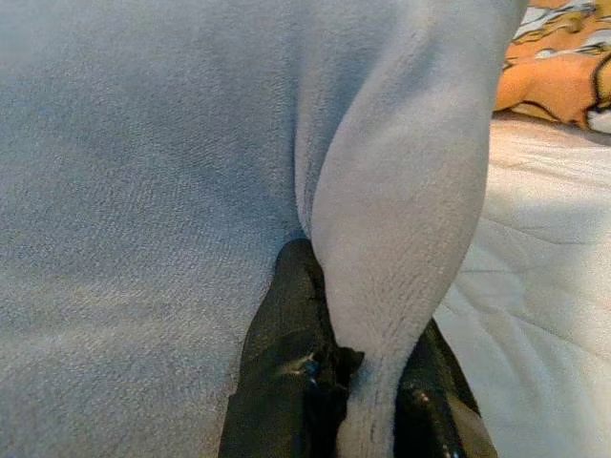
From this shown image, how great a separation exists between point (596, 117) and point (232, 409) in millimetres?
470

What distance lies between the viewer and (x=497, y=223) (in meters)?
0.349

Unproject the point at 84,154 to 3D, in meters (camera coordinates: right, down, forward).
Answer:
(-0.053, -0.017, 0.091)

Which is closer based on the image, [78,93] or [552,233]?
[78,93]

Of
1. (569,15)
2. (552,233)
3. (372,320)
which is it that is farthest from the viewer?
(569,15)

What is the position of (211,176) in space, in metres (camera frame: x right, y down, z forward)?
(-0.024, -0.012, 0.096)

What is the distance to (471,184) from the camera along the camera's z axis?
67 mm

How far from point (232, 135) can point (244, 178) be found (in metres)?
0.011

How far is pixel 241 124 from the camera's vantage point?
95 mm

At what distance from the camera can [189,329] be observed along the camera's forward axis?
82 millimetres

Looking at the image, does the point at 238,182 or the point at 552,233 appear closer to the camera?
the point at 238,182

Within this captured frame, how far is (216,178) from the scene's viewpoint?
0.097 metres

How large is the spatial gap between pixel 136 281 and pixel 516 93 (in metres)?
0.499

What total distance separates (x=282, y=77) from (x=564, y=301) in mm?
269

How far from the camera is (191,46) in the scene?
9.2cm

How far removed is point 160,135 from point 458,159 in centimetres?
6.8

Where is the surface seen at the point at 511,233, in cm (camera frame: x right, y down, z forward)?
(17.9, 0.7, 33.5)

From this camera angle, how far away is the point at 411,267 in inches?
2.45

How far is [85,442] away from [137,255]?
0.124 ft

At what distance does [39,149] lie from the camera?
0.296 feet

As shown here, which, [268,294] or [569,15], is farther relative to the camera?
[569,15]

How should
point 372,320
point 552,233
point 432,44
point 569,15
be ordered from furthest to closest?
point 569,15 → point 552,233 → point 432,44 → point 372,320

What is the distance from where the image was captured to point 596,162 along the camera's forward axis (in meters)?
0.367
